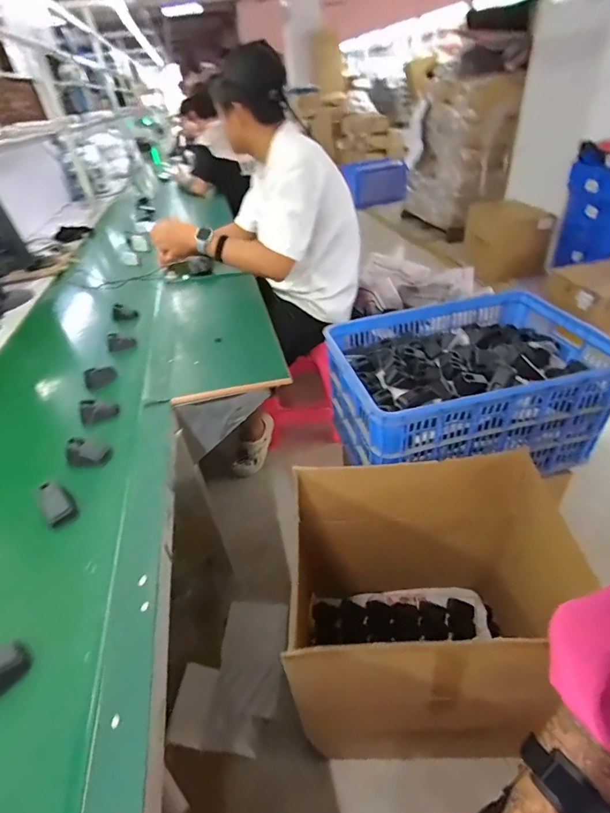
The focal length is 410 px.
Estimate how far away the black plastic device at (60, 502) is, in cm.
60.5
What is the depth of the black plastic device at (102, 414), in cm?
78.1
